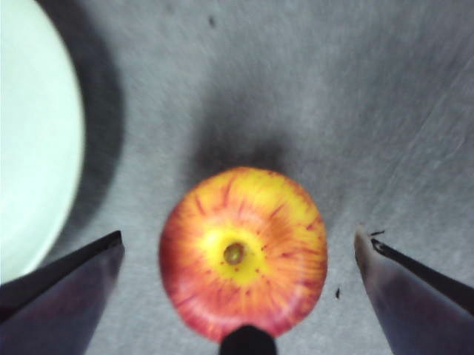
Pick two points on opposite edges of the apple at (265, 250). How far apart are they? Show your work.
Actual size ~ 6.4 cm
Edges: (159, 260), (326, 245)
Size in the image = sqrt((326 - 159)**2 + (260 - 245)**2) = 168 px
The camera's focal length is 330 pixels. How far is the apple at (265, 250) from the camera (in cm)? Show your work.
Distance = focal length * actual size / size in the image = 330 * 6.4 / 168 = 12.6 cm
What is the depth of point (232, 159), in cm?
18.6
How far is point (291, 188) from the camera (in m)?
0.129
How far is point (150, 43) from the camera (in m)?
0.186
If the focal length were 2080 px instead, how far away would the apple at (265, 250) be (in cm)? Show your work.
Distance = focal length * actual size / size in the image = 2080 * 6.4 / 168 = 79.2 cm
